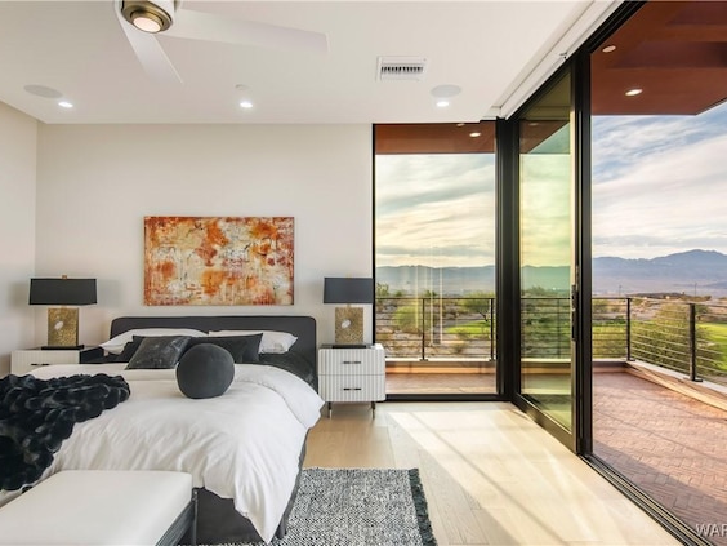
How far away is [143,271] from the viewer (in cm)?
422

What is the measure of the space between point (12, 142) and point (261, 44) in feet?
11.2

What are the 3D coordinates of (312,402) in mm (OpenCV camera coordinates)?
(-363, 915, 3003)

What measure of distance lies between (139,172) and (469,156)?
11.1 feet

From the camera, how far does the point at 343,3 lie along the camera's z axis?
2.26 m

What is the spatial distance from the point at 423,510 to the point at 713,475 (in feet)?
6.04

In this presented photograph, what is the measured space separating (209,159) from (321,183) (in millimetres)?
1170

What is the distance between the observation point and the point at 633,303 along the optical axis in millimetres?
3969

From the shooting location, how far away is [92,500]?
1484mm

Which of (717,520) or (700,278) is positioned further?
(700,278)

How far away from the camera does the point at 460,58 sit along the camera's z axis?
288 cm

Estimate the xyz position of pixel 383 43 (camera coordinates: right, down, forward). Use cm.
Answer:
(12, -144, 267)

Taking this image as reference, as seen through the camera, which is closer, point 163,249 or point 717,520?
point 717,520

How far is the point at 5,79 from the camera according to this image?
3.09 meters

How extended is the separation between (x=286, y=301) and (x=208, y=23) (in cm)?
271

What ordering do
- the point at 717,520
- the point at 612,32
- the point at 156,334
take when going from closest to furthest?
the point at 717,520 < the point at 612,32 < the point at 156,334

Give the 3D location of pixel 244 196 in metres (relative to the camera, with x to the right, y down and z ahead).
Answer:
(-1.22, -0.77, 4.30)

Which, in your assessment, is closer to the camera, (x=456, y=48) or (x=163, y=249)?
(x=456, y=48)

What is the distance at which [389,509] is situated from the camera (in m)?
2.32

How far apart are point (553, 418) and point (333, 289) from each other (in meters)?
2.13

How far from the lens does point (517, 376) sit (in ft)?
13.9

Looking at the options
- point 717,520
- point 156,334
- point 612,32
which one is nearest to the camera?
point 717,520

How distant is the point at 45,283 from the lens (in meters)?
3.85
